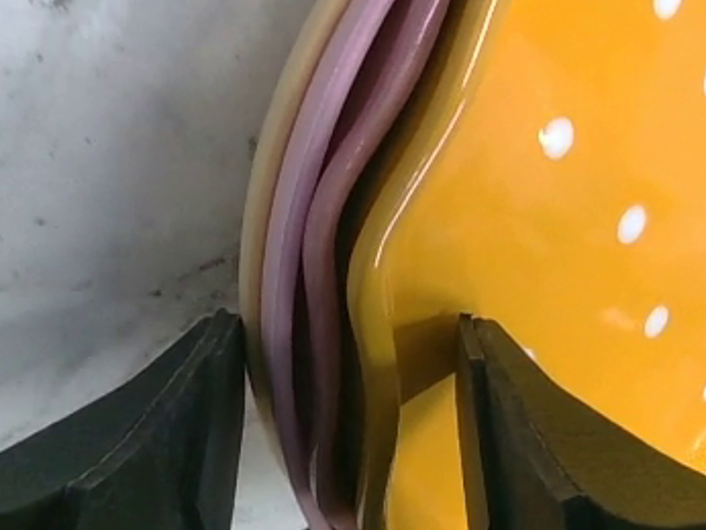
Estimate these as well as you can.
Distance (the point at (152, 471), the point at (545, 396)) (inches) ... 1.9
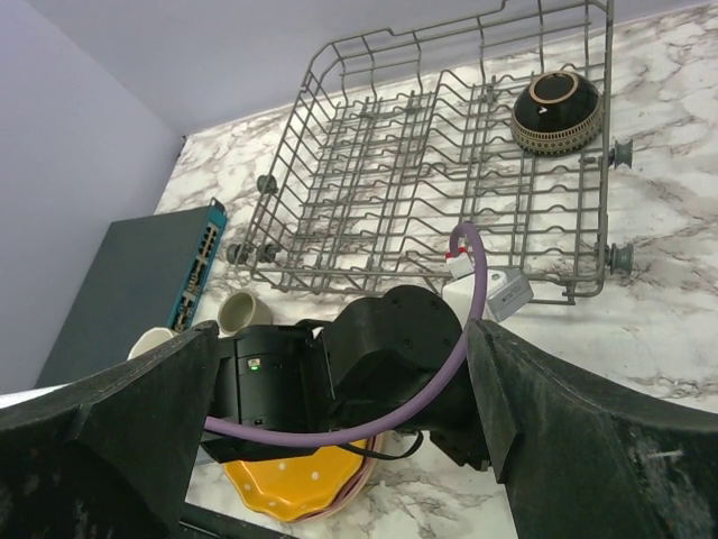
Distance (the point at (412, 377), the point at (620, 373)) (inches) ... 11.0
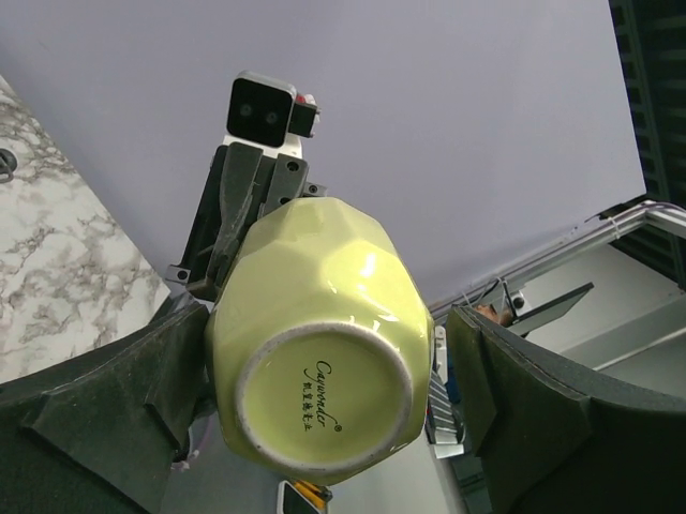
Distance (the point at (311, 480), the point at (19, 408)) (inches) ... 3.4
